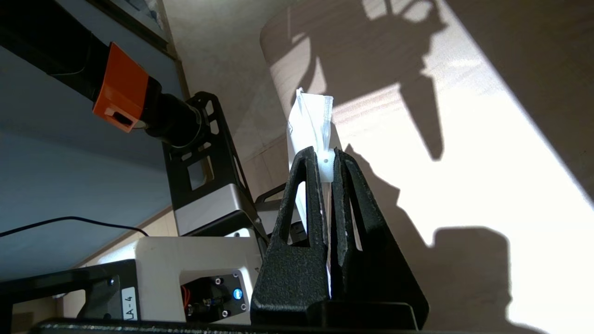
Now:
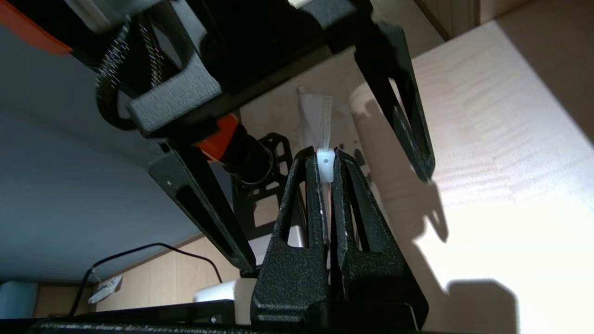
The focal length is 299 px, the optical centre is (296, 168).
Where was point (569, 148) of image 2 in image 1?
[462, 59]
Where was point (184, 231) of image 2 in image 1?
[141, 212]
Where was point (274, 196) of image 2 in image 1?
[207, 158]
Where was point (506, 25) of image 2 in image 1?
out of view
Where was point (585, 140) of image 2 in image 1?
[476, 49]
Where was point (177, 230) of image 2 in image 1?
[133, 212]
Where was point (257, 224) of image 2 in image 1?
[193, 189]
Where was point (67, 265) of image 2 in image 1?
[17, 264]
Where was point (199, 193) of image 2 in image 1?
moved
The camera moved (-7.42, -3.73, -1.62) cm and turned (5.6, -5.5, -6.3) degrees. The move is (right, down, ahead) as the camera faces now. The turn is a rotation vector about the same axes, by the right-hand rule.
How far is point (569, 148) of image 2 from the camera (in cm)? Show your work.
Same point in image 1: (462, 59)
Lens distortion: too large to triangulate
Depth by eye ≈ 28.5 cm
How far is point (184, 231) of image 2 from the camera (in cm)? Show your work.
Same point in image 1: (141, 212)
Lens distortion: small
Without the rotation = (141, 212) rotated by (-5.6, 5.5, 6.3) degrees = (168, 224)
Shift in x = 168 − 184 = -16 px
Pixels from centre = 168 − 296 = -128 px
Depth = (focal length × move right − pixels from centre × move ahead) ÷ shift = (299 × (-7.42) − (-128) × (-1.62)) ÷ (-16) = (-2218.58 − 207.36) ÷ (-16) = -2425.94 ÷ (-16) = 151.6 cm
